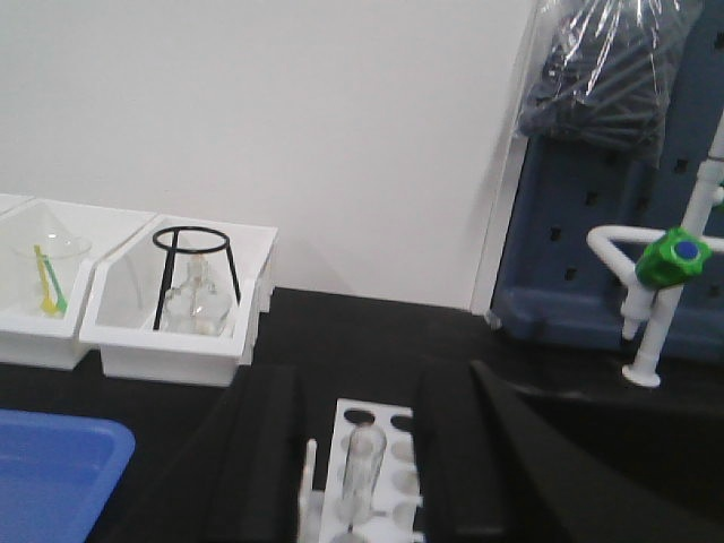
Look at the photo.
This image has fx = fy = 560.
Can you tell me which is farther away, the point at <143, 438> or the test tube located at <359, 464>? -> point at <143, 438>
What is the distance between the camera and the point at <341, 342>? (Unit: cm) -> 69.9
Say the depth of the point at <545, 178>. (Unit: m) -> 0.745
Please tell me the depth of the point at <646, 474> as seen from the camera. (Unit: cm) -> 64.4
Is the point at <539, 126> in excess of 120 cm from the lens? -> no
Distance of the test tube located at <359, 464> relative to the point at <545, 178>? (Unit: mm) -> 533
